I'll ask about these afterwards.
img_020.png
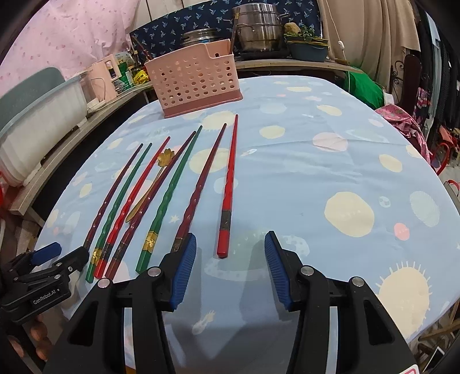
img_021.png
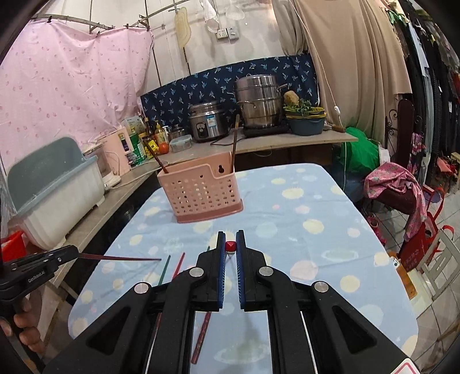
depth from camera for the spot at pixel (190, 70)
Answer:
122 centimeters.
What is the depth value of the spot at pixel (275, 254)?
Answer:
31 centimeters.
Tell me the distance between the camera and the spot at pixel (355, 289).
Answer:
20 centimeters.
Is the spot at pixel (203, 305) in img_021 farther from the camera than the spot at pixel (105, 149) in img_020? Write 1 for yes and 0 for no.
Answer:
0
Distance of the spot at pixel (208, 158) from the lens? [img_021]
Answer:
45 centimeters.
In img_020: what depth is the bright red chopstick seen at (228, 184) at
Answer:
17 centimeters.
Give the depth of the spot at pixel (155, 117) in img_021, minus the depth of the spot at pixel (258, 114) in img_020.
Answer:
108 centimeters.
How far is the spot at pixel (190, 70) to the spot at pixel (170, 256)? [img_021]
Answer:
147 centimeters.
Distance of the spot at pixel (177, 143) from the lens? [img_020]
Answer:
26 centimeters.
